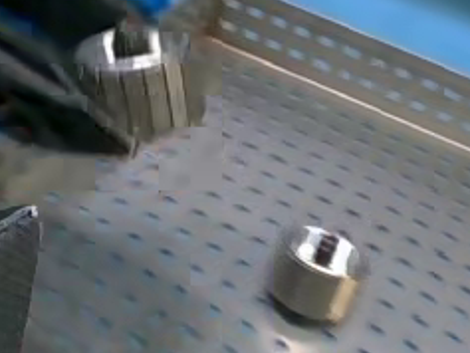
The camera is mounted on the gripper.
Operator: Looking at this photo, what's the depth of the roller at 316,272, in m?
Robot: 0.297 meters
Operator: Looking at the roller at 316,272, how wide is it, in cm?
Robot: 3.5 centimeters
